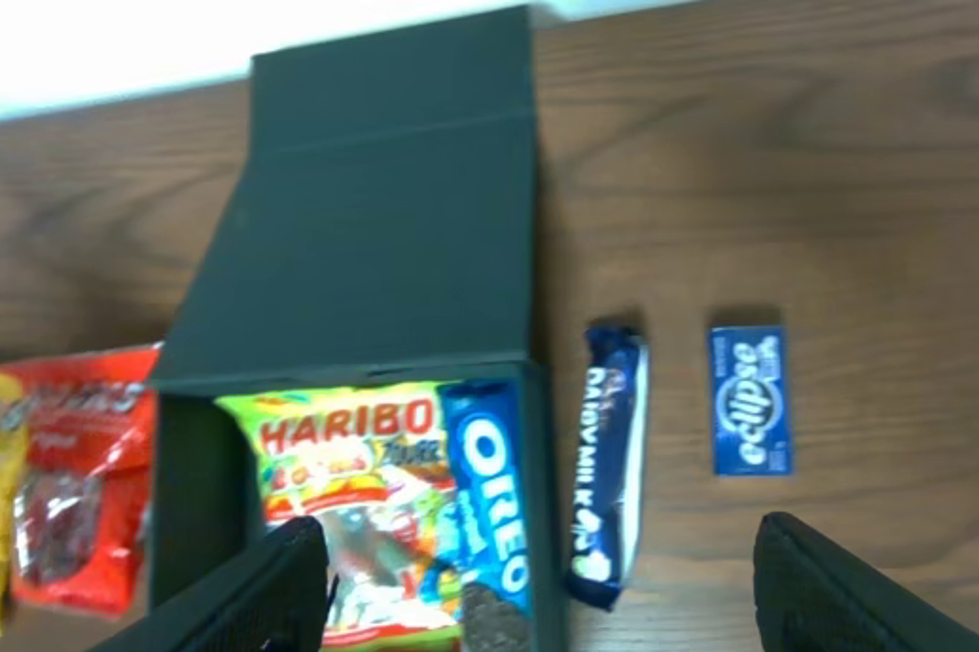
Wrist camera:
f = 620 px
Prompt: If the red packet at <86, 489> were pushed directly toward the centre of the photo, which way would it move in the image, left or right?
A: right
B: left
Response: A: right

Prompt: Which direction word would guide someone correctly about where the blue packet at <606, 495> is relative to the red packet at <86, 489>, left or right?
A: right
B: left
Response: A: right

